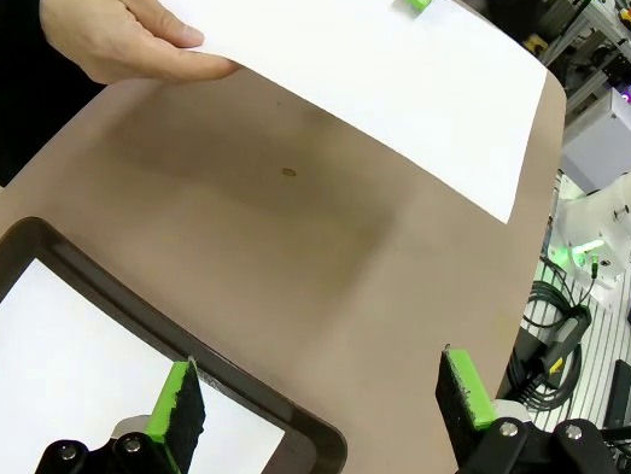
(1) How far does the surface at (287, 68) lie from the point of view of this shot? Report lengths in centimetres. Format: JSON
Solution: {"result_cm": 28.4}
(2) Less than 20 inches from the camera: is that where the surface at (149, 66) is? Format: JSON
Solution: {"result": true}
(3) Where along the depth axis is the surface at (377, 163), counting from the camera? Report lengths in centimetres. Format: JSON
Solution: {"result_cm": 54.4}
